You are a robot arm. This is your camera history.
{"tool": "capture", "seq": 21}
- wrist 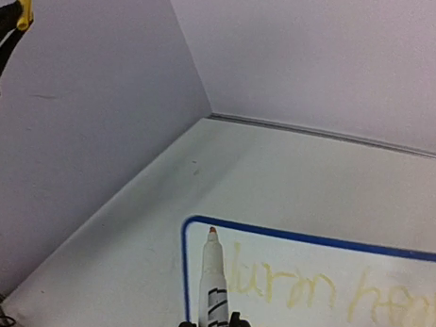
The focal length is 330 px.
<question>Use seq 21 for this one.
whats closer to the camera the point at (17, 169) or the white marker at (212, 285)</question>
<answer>The white marker at (212, 285)</answer>
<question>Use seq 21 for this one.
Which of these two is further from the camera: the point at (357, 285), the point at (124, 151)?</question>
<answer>The point at (124, 151)</answer>
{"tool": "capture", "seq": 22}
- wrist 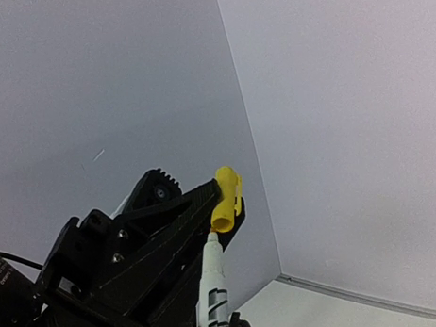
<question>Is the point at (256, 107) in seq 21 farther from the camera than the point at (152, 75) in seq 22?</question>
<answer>Yes</answer>
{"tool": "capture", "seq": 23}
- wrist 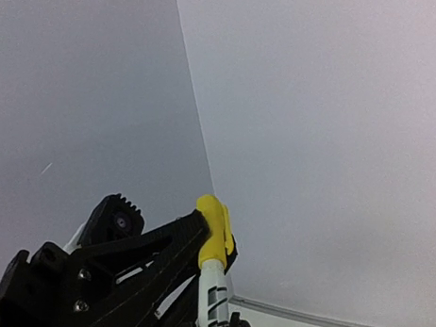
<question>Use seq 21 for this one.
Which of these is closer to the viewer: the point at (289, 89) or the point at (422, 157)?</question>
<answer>The point at (422, 157)</answer>
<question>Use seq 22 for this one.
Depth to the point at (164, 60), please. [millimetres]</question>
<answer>Around 638 millimetres</answer>
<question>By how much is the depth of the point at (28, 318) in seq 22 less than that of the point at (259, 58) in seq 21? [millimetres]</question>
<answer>528 millimetres</answer>
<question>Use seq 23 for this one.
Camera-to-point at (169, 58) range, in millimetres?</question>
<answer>Around 693 millimetres</answer>
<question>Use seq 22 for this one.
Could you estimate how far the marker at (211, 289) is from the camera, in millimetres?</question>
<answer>Around 105 millimetres</answer>
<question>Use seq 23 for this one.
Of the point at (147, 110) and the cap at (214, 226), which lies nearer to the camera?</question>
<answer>The cap at (214, 226)</answer>
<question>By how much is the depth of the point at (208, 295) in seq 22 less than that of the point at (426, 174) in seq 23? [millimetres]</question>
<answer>364 millimetres</answer>
